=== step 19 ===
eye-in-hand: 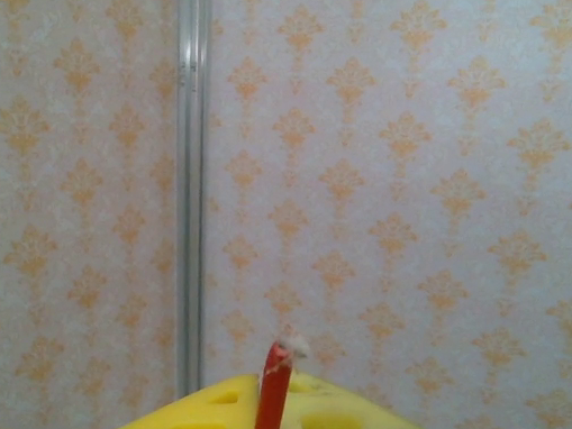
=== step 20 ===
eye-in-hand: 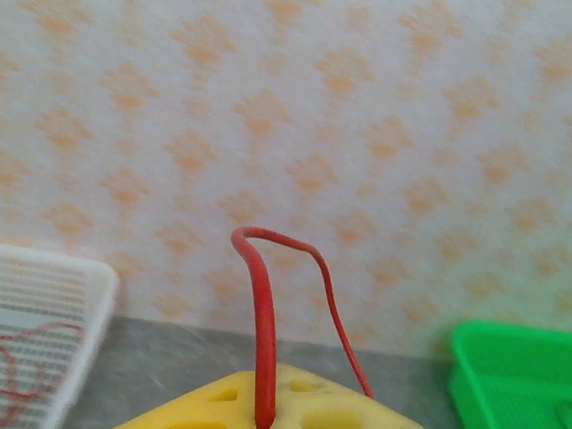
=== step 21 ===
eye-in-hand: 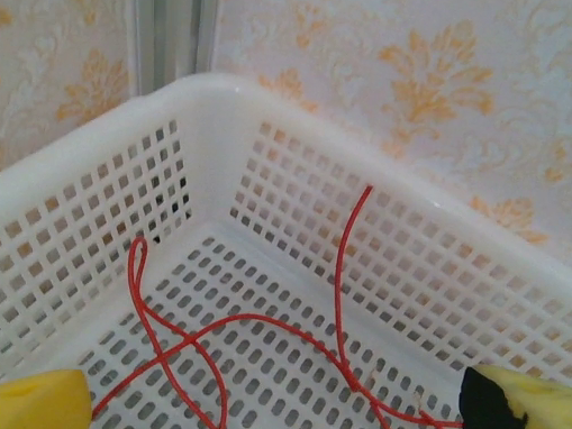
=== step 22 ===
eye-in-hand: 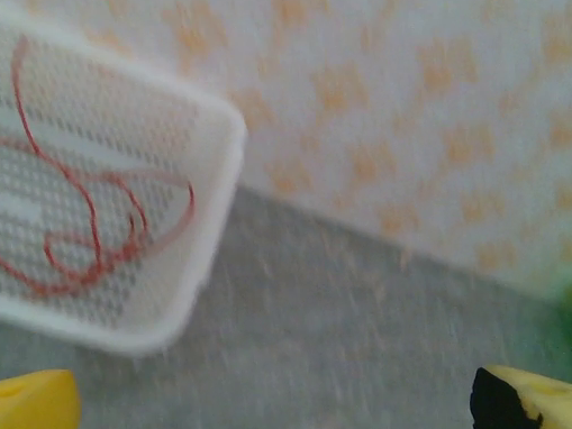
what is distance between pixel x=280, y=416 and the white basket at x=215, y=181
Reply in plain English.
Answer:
A string stretched from pixel x=280, y=416 to the white basket at x=215, y=181 would measure 0.21m.
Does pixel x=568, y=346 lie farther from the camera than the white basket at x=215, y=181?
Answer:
yes
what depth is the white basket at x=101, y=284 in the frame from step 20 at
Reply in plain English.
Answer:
The distance from the camera to the white basket at x=101, y=284 in the frame from step 20 is 0.56m.
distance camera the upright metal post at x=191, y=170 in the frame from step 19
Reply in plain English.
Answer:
The camera is separated from the upright metal post at x=191, y=170 in the frame from step 19 by 0.63m.
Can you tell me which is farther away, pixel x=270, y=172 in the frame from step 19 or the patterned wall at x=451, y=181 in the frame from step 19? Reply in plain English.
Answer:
Of pixel x=270, y=172 in the frame from step 19 and the patterned wall at x=451, y=181 in the frame from step 19, the one sitting further away is pixel x=270, y=172 in the frame from step 19.
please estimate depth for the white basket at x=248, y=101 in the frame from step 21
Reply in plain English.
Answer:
Looking through the camera, the white basket at x=248, y=101 in the frame from step 21 is about 0.27m away.
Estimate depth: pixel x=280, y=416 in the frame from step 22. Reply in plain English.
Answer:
The picture puts pixel x=280, y=416 in the frame from step 22 at a depth of 0.38m.
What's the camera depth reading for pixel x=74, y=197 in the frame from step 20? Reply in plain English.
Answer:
The camera sees pixel x=74, y=197 in the frame from step 20 at a depth of 0.53m.
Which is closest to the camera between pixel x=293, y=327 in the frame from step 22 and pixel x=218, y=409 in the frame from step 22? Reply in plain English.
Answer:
Of pixel x=293, y=327 in the frame from step 22 and pixel x=218, y=409 in the frame from step 22, the shallower in depth is pixel x=218, y=409 in the frame from step 22.
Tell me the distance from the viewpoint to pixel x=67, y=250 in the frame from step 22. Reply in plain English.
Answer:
Seen from the camera, pixel x=67, y=250 in the frame from step 22 lies at a depth of 0.38m.
